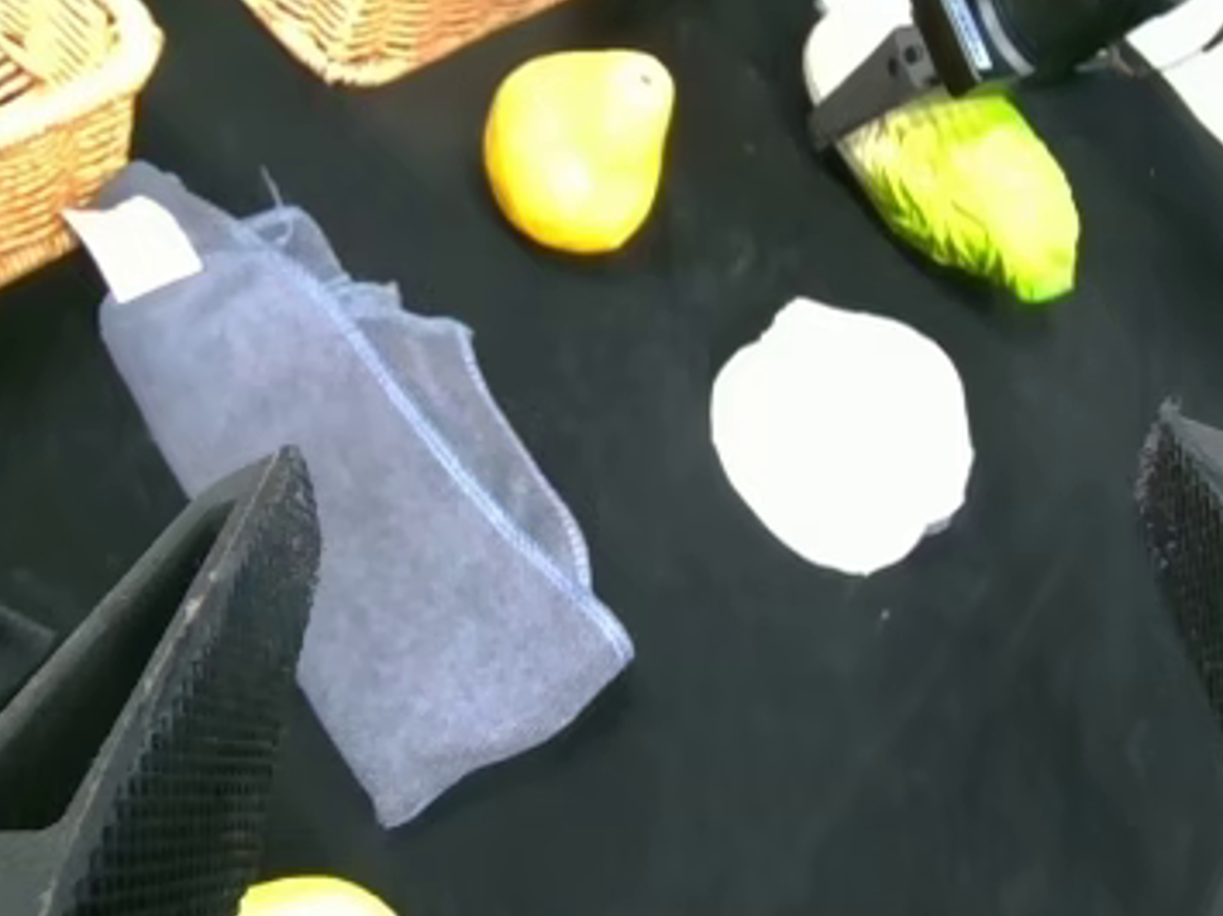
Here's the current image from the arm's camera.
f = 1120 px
### Suppose the white tag at (142, 249) gets packed so it sits right over the yellow lemon-like fruit at (583, 101). In the photo, does the white tag at (142, 249) move right or left?
right

### If this photo is mirrored horizontally, which side of the white tag at (142, 249) will the yellow lemon-like fruit at (583, 101) be on, left or right?
left

